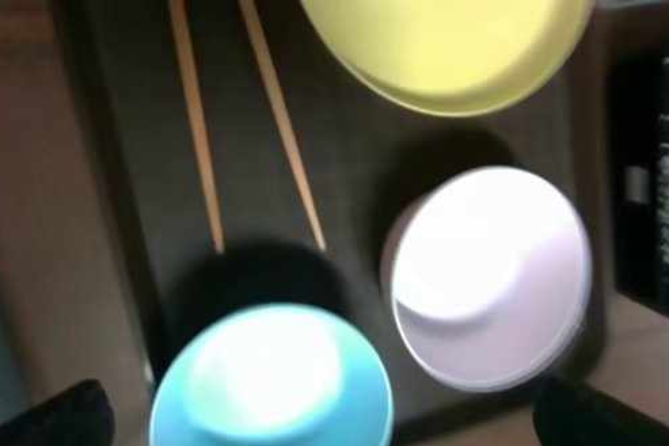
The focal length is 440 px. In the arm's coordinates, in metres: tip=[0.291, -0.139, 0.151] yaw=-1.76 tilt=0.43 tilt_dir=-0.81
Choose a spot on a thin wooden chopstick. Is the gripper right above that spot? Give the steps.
Thin wooden chopstick: pixel (254, 22)
Spot straight below the gripper: (242, 274)
Offset right in the image ≈ 0.008 m
Offset up in the image ≈ 0.136 m
Image right, in the arm's axes = (cos(yaw), sin(yaw)) = (cos(-1.76), sin(-1.76)) = (-0.188, -0.982)
Image up, in the arm's axes = (-sin(yaw), cos(yaw)) = (0.982, -0.188)
Move = offset right · image right + offset up · image up = 0.008 · (-0.188, -0.982) + 0.136 · (0.982, -0.188) = (0.132, -0.033) m
Goal = tip + move = (0.291, -0.139) + (0.132, -0.033) = (0.423, -0.172) m
Length of the move = √(0.132² + (-0.033)²) = 0.136 m
Lined up (within 0.02 m)? 0.136 ≥ 0.02, so no
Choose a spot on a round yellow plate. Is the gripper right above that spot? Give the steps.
Round yellow plate: pixel (453, 56)
Spot straight below the gripper: (242, 274)
Offset right in the image ≈ 0.124 m
Offset up in the image ≈ 0.128 m
Image right, in the arm's axes = (cos(yaw), sin(yaw)) = (cos(-1.76), sin(-1.76)) = (-0.188, -0.982)
Image up, in the arm's axes = (-sin(yaw), cos(yaw)) = (0.982, -0.188)
Move = offset right · image right + offset up · image up = 0.124 · (-0.188, -0.982) + 0.128 · (0.982, -0.188) = (0.102, -0.146) m
Goal = tip + move = (0.291, -0.139) + (0.102, -0.146) = (0.393, -0.285) m
Length of the move = √(0.102² + (-0.146)²) = 0.178 m
Lined up (within 0.02 m)? 0.178 ≥ 0.02, so no
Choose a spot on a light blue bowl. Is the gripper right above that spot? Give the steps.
Light blue bowl: pixel (273, 412)
Spot straight below the gripper: (242, 274)
Offset right in the image ≈ 0.017 m
Offset up in the image ≈ -0.084 m
Image right, in the arm's axes = (cos(yaw), sin(yaw)) = (cos(-1.76), sin(-1.76)) = (-0.188, -0.982)
Image up, in the arm's axes = (-sin(yaw), cos(yaw)) = (0.982, -0.188)
Move = offset right · image right + offset up · image up = 0.017 · (-0.188, -0.982) + (-0.084) · (0.982, -0.188) = (-0.086, -0.001) m
Goal = tip + move = (0.291, -0.139) + (-0.086, -0.001) = (0.205, -0.140) m
Length of the move = √((-0.086)² + (-0.001)²) = 0.086 m
Lined up (within 0.02 m)? 0.086 ≥ 0.02, so no
